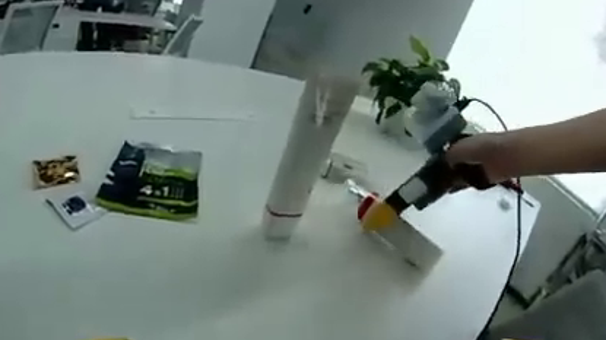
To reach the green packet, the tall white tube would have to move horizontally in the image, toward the left.
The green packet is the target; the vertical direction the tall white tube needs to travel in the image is down.
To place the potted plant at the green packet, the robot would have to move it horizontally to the left in the image.
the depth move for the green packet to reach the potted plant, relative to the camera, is farther
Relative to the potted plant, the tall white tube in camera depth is closer.
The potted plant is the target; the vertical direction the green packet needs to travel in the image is up.
